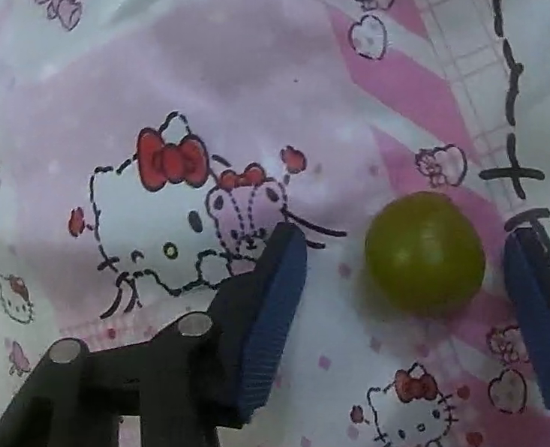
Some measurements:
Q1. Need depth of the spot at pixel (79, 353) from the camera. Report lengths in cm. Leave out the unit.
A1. 8.5

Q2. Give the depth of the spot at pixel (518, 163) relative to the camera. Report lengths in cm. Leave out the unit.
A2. 11.5

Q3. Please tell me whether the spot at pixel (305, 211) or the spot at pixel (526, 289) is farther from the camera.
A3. spot at pixel (305, 211)

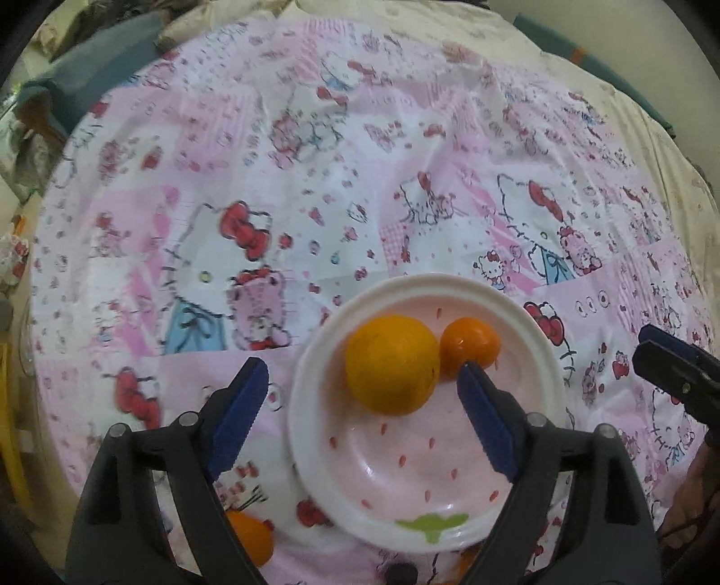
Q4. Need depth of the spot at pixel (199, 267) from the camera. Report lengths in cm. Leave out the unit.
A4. 18.6

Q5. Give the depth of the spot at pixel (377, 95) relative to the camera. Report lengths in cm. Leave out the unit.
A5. 30.2

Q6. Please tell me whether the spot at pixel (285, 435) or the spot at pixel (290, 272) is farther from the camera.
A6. spot at pixel (290, 272)

